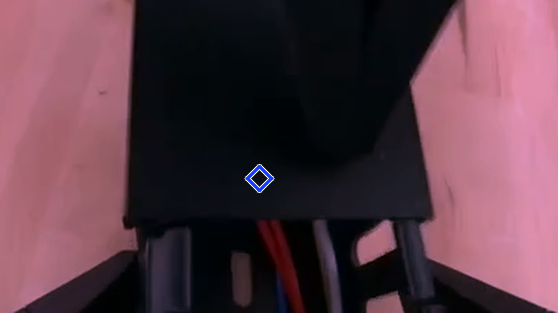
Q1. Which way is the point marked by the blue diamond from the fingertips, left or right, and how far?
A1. 0.5 centimetres left.

